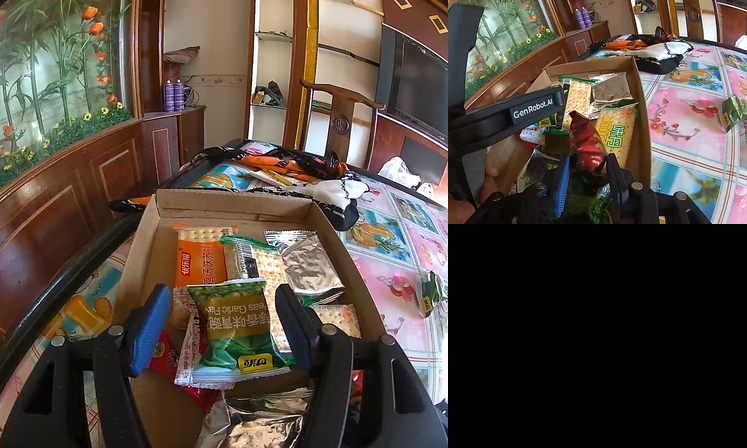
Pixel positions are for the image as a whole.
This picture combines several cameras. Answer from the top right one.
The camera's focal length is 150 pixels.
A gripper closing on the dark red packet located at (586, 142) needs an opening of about 0.026 metres.
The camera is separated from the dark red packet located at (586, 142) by 0.116 metres.
